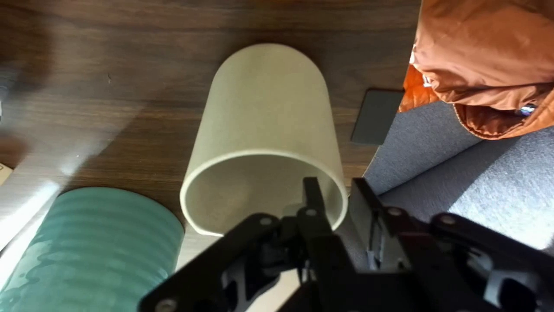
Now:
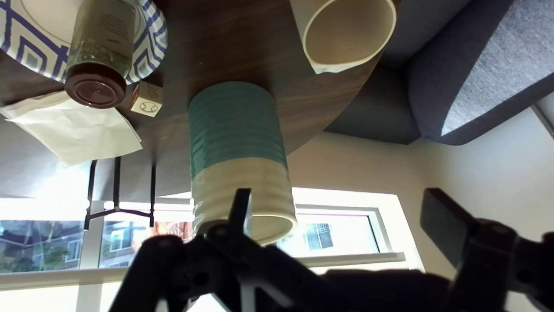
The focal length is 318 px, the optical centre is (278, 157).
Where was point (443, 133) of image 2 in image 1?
hidden
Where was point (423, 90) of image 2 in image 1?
hidden
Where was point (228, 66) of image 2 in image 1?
[121, 171]
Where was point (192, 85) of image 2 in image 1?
[63, 178]
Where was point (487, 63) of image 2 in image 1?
hidden
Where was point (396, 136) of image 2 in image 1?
hidden
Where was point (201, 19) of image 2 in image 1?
[84, 102]
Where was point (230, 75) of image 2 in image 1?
[121, 182]
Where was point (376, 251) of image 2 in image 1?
out of view
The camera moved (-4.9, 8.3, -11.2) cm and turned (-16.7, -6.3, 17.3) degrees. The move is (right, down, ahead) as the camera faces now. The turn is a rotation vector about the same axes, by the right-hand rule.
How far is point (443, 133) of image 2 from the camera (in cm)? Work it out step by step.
Match in image 1: hidden, so can't triangulate
Depth by eye ~ 147.3 cm
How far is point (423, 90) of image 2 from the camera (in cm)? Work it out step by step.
Match in image 1: hidden, so can't triangulate
Depth by eye ~ 141.6 cm
